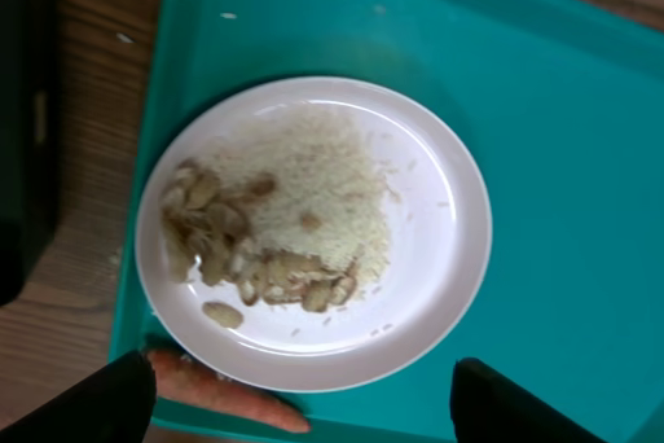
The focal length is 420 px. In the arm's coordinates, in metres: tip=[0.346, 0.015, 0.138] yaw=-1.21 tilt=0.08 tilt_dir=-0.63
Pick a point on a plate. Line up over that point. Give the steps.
Plate: pixel (295, 351)
Going straight down, the gripper lands at: (285, 191)
Error right in the image ≈ 0.006 m
Error up in the image ≈ -0.112 m
Image right, in the arm's axes = (cos(yaw), sin(yaw)) = (cos(-1.21), sin(-1.21)) = (0.353, -0.936)
Image up, in the arm's axes = (-sin(yaw), cos(yaw)) = (0.936, 0.353)
Move = error right * image right + error up * image up = 0.006 * (0.353, -0.936) + (-0.112) * (0.936, 0.353) = (-0.103, -0.045) m
Goal = tip + move = (0.346, 0.015) + (-0.103, -0.045) = (0.243, -0.030) m
Length of the move = sqrt((-0.103)^2 + (-0.045)^2) = 0.112 m
Lined up before moving (within 0.02 m)? 0.112 >= 0.02, so no
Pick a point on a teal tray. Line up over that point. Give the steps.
Teal tray: pixel (575, 96)
Going straight down, the gripper lands at: (285, 191)
Error right in the image ≈ 0.151 m
Error up in the image ≈ 0.046 m
Image right, in the arm's axes = (cos(yaw), sin(yaw)) = (cos(-1.21), sin(-1.21)) = (0.353, -0.936)
Image up, in the arm's axes = (-sin(yaw), cos(yaw)) = (0.936, 0.353)
Move = error right * image right + error up * image up = 0.151 * (0.353, -0.936) + 0.046 * (0.936, 0.353) = (0.096, -0.125) m
Goal = tip + move = (0.346, 0.015) + (0.096, -0.125) = (0.442, -0.110) m
Length of the move = sqrt(0.096^2 + (-0.125)^2) = 0.158 m
Lined up before moving (within 0.02 m)? 0.158 >= 0.02, so no
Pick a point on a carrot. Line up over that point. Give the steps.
Carrot: pixel (192, 385)
Going straight down, the gripper lands at: (285, 191)
Error right in the image ≈ -0.059 m
Error up in the image ≈ -0.124 m
Image right, in the arm's axes = (cos(yaw), sin(yaw)) = (cos(-1.21), sin(-1.21)) = (0.353, -0.936)
Image up, in the arm's axes = (-sin(yaw), cos(yaw)) = (0.936, 0.353)
Move = error right * image right + error up * image up = -0.059 * (0.353, -0.936) + (-0.124) * (0.936, 0.353) = (-0.137, 0.011) m
Goal = tip + move = (0.346, 0.015) + (-0.137, 0.011) = (0.209, 0.026) m
Length of the move = sqrt((-0.137)^2 + 0.011^2) = 0.137 m
Lined up before moving (within 0.02 m)? 0.137 >= 0.02, so no
